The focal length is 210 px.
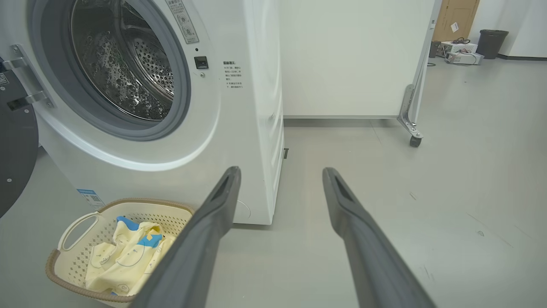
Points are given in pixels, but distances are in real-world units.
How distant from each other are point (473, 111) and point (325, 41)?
1.002 metres

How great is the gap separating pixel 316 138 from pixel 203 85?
2.332ft

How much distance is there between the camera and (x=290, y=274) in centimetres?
50.2

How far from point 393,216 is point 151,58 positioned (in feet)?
2.863

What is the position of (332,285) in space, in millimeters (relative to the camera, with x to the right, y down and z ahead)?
(134, 298, 475)

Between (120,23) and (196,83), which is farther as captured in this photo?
(120,23)

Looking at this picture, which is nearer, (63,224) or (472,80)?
(63,224)

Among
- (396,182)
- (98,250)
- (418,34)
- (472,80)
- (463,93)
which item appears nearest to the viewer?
(98,250)

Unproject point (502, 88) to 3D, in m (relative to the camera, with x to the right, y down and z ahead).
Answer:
(1.658, -0.476, 1.456)

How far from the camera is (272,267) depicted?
518mm

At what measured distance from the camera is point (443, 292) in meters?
0.447

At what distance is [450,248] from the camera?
0.530 metres

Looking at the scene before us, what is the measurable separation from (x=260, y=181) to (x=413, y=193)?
1.772 ft

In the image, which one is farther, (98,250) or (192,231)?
(98,250)

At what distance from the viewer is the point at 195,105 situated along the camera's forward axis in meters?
0.409

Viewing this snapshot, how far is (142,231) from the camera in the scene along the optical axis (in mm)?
485

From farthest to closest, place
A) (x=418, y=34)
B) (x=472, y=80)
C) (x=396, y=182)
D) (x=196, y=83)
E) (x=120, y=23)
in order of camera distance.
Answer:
(x=472, y=80) > (x=418, y=34) > (x=396, y=182) > (x=120, y=23) > (x=196, y=83)

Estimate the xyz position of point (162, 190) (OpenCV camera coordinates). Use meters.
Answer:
(-0.284, 0.093, 0.538)

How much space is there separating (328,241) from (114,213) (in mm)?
561

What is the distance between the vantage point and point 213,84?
0.379 meters

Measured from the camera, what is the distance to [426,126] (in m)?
1.049

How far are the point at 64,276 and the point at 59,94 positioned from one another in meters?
0.374

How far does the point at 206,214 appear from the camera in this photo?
72mm
